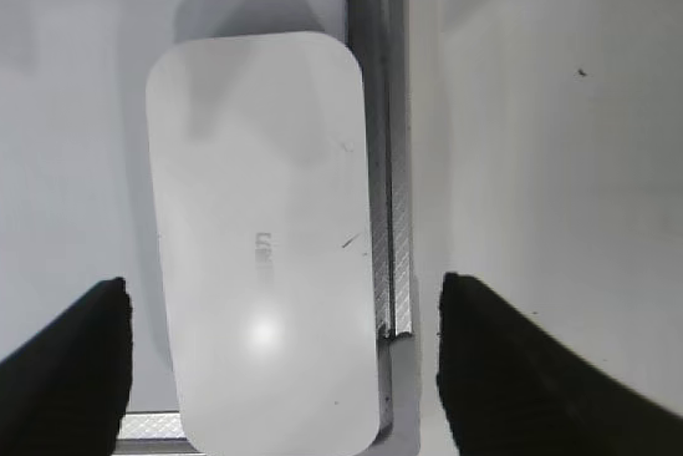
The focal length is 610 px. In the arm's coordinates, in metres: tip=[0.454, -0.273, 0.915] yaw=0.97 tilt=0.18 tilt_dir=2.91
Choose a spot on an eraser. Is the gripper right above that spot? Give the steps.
Eraser: pixel (261, 249)
Going straight down, the gripper lands at: (290, 227)
Error right in the image ≈ -0.009 m
Error up in the image ≈ -0.007 m
Image right, in the arm's axes = (cos(yaw), sin(yaw)) = (cos(0.97), sin(0.97)) = (0.565, 0.825)
Image up, in the arm's axes = (-sin(yaw), cos(yaw)) = (-0.825, 0.565)
Move = error right × image right + error up × image up = -0.009 × (0.565, 0.825) + (-0.007) × (-0.825, 0.565) = (0.001, -0.011) m
Goal = tip + move = (0.454, -0.273) + (0.001, -0.011) = (0.455, -0.284) m
Length of the move = √(0.001² + (-0.011)²) = 0.011 m
Lined up (within 0.02 m)? 0.011 < 0.02, so yes
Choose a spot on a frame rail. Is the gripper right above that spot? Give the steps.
Frame rail: pixel (386, 162)
Going straight down, the gripper lands at: (290, 227)
Error right in the image ≈ 0.030 m
Error up in the image ≈ 0.012 m
Image right, in the arm's axes = (cos(yaw), sin(yaw)) = (cos(0.97), sin(0.97)) = (0.565, 0.825)
Image up, in the arm's axes = (-sin(yaw), cos(yaw)) = (-0.825, 0.565)
Move = error right × image right + error up × image up = 0.030 × (0.565, 0.825) + 0.012 × (-0.825, 0.565) = (0.007, 0.032) m
Goal = tip + move = (0.454, -0.273) + (0.007, 0.032) = (0.461, -0.241) m
Length of the move = √(0.007² + 0.032²) = 0.033 m
Lined up (within 0.02 m)? 0.033 ≥ 0.02, so no
